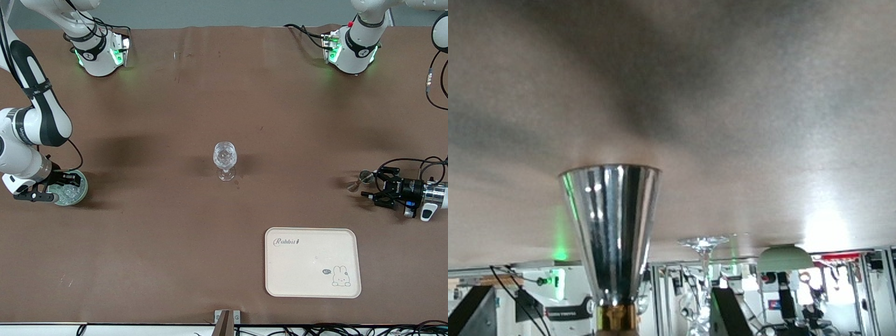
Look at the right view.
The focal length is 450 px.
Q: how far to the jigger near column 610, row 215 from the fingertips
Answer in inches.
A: Approx. 1.6in
